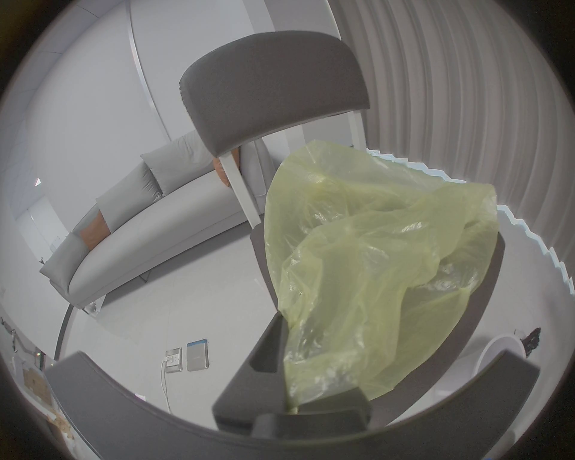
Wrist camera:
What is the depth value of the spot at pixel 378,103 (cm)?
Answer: Roughly 118.9 cm.
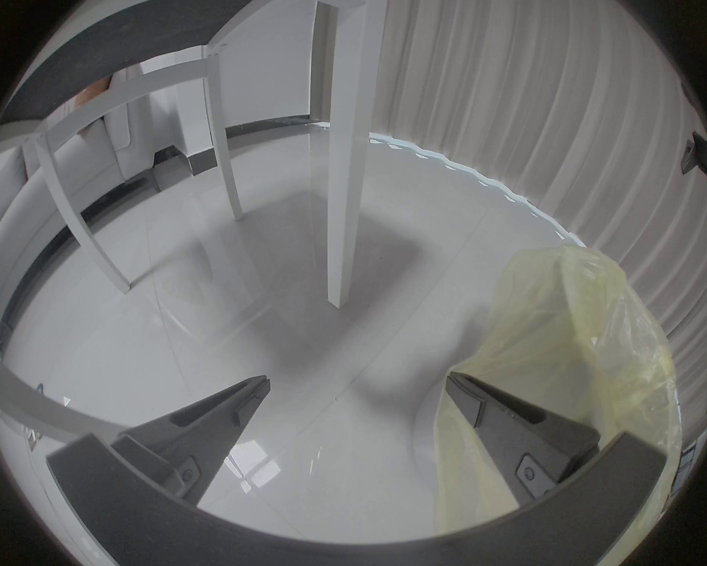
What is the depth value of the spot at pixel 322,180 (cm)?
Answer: Roughly 64.2 cm.
